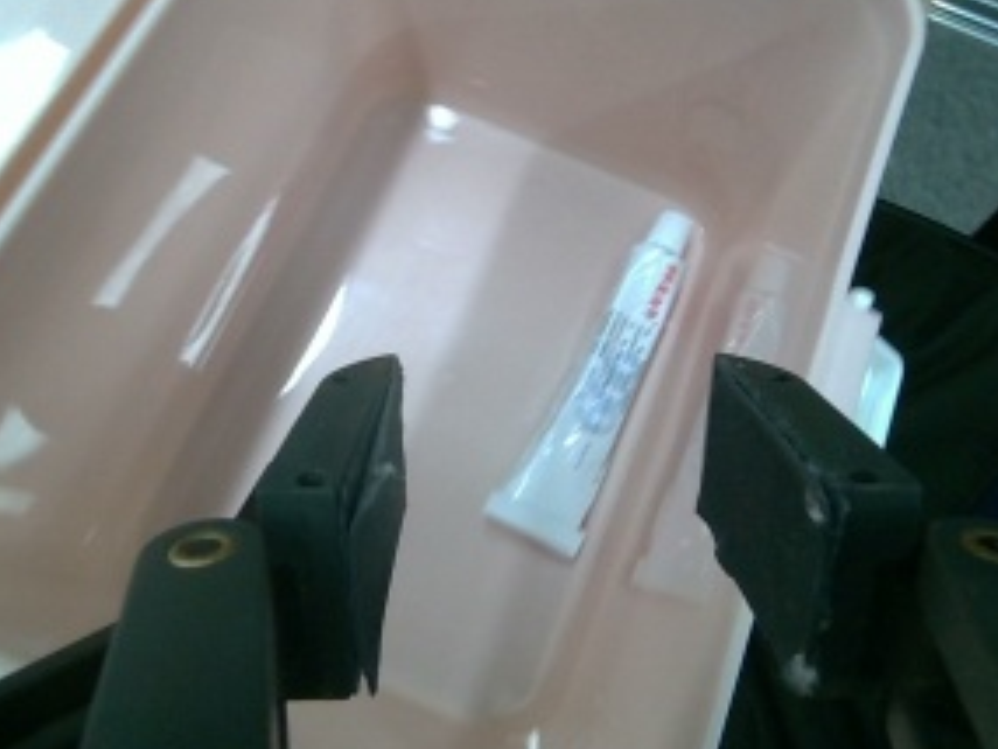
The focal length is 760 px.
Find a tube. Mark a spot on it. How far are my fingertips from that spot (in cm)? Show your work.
Where the fingertips would meet: at (548, 418), depth ~ 11.4 cm
Tube: at (600, 383), depth ~ 26.2 cm
Forward = object depth - fingertip depth = 26.2 - 11.4 = 14.8 cm
Right of the fingertips ~ 3.1 cm
Down from the fingertips ~ -0.2 cm
Total distance = sqrt(forward**2 + right**2 + down**2) = sqrt(14.8**2 + 3.1**2 + (-0.2)**2) = 15.1 cm
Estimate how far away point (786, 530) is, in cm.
7.9
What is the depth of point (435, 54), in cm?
27.4
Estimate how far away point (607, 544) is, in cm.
26.4
